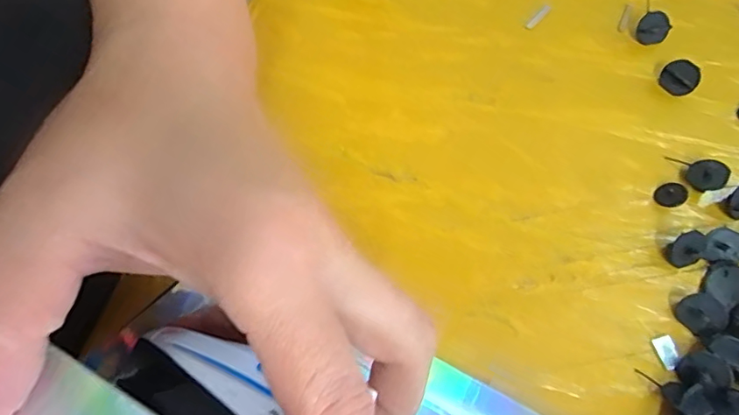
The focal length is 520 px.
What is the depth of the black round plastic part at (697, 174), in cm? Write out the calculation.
Edges: (664, 157), (731, 173)
Actual size ≈ 3.2 cm
Size in the image = √((731 − 664)² + (173 − 157)²) = 69 px
Depth = focal length × actual size / size in the image = 520 × 3.2 / 69 = 24.1 cm
